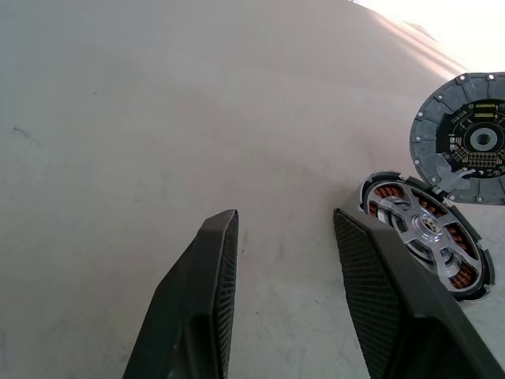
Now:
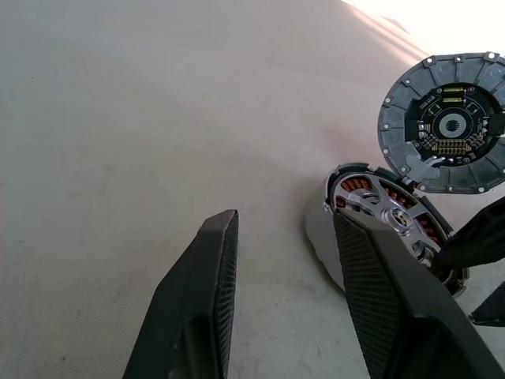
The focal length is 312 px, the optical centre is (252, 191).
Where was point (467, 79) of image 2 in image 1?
[499, 96]
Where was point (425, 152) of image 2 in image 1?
[456, 164]
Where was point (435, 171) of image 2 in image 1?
[466, 182]
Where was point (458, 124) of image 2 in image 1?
[490, 138]
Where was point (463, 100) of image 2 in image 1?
[495, 116]
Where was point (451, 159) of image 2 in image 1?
[482, 172]
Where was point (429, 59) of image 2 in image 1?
[462, 76]
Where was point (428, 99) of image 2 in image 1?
[459, 113]
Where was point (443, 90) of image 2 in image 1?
[474, 106]
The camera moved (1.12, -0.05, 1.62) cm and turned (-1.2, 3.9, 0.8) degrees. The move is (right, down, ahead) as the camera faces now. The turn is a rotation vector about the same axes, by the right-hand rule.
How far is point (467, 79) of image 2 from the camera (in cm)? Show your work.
In image 1: (499, 96)
Lens distortion: too large to triangulate
Estimated depth ≈ 17.3 cm
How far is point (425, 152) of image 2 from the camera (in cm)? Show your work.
In image 1: (456, 164)
Lens distortion: small
Without the rotation = (456, 164) rotated by (1.2, -3.9, -0.8) degrees = (427, 156)
Shift in y = 156 - 152 = 4 px, too small to triangulate
Estimated depth ≈ 19.1 cm
